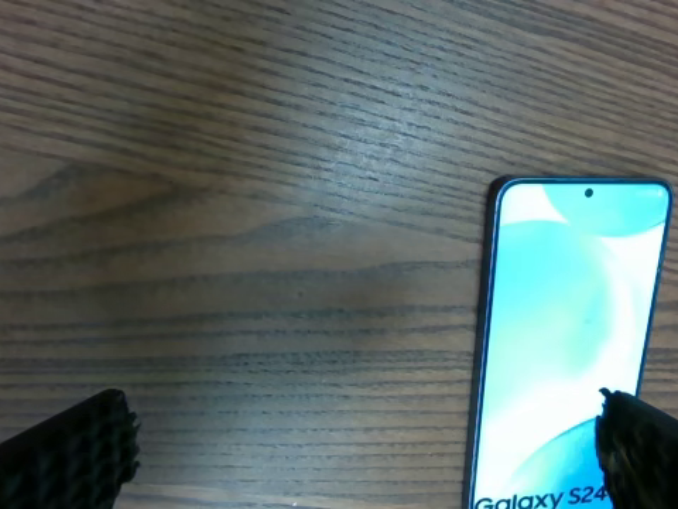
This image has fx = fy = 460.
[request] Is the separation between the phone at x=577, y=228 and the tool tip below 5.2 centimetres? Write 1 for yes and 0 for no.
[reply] 0
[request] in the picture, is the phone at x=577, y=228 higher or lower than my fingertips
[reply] higher
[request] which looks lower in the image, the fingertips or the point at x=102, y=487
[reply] the point at x=102, y=487
